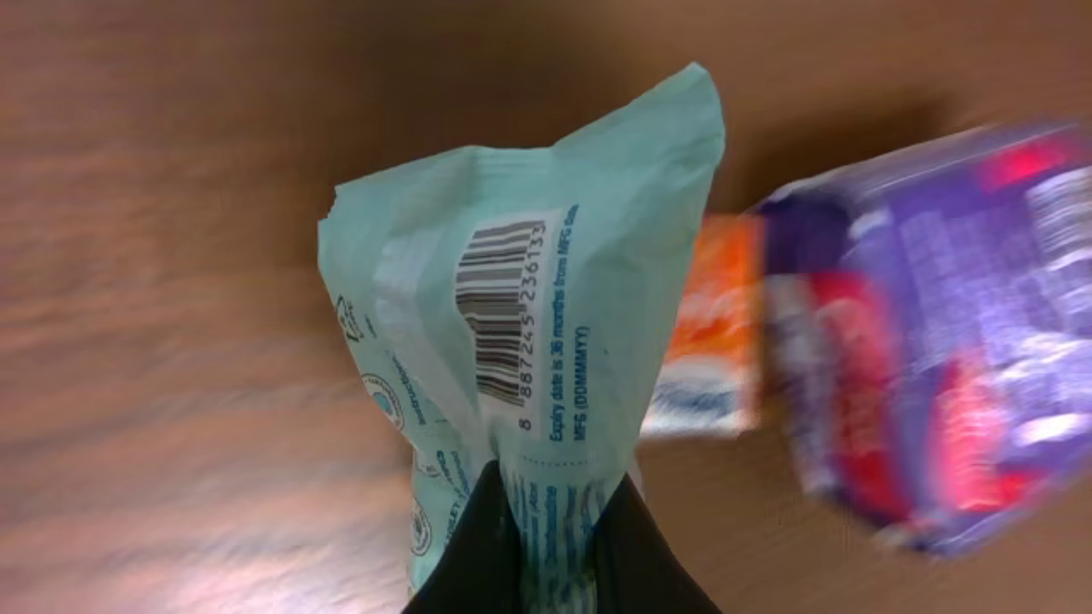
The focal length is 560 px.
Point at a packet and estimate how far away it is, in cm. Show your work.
Position in the image: (930, 241)
Edge pixels: (922, 145), (958, 551)
Size in the image = sqrt((958 - 922)^2 + (551 - 145)^2) = 408 px
True size ≈ 14.0 cm
Depth = focal length * true size / size in the image = 560 * 14.0 / 408 = 19.2 cm
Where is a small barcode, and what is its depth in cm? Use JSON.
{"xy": [499, 265], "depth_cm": 8.4}
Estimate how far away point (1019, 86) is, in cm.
29.5
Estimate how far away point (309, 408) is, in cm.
16.7
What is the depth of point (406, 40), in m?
0.182
